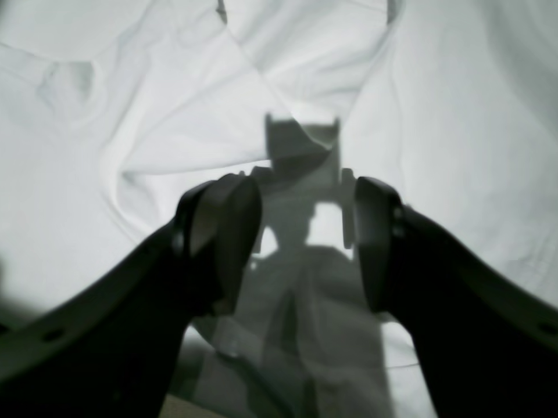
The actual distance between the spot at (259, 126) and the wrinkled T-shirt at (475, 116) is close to 11.8 cm.
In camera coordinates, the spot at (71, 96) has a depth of 15.5 cm.
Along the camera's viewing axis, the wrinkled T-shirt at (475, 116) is 16.8 cm out.
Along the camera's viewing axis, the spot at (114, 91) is 15.7 cm out.
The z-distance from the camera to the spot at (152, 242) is 8.4 cm.
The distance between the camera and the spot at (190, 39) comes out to 16.0 cm.
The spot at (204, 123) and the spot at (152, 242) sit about 9.2 cm from each other.
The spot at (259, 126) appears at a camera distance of 16.3 cm.
